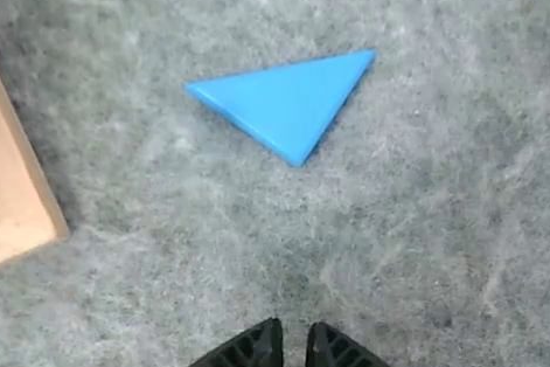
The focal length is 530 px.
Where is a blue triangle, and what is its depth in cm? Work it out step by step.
Position in the image: (287, 104)
Opposite edges: (279, 66), (298, 165)
Size in pixels = √((298 − 279)² + (165 − 66)²) = 101 px
Physical size ≈ 2.5 cm
Depth = focal length × physical size / size in pixels = 530 × 2.5 / 101 = 13.1 cm
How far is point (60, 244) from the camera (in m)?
0.135
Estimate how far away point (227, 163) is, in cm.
13.9
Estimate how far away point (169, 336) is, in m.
0.139
